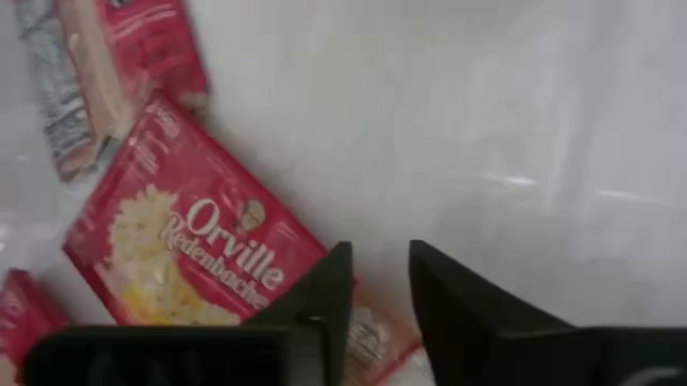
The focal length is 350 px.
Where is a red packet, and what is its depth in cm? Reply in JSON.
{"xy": [146, 26], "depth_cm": 17.8}
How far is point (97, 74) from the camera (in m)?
0.180
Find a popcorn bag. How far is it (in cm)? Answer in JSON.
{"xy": [189, 248], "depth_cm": 14.7}
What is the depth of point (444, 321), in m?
0.076
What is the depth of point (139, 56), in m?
0.176
